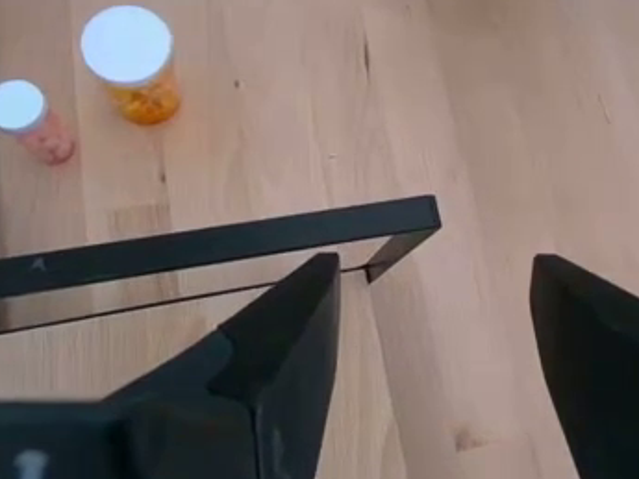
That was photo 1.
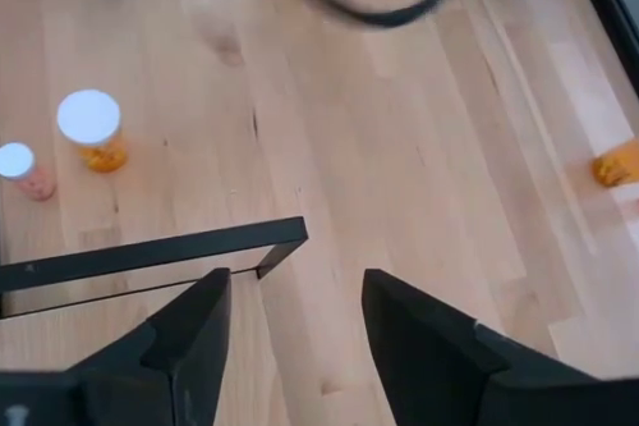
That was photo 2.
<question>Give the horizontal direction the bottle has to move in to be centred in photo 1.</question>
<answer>right</answer>
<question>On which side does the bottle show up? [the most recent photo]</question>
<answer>left</answer>
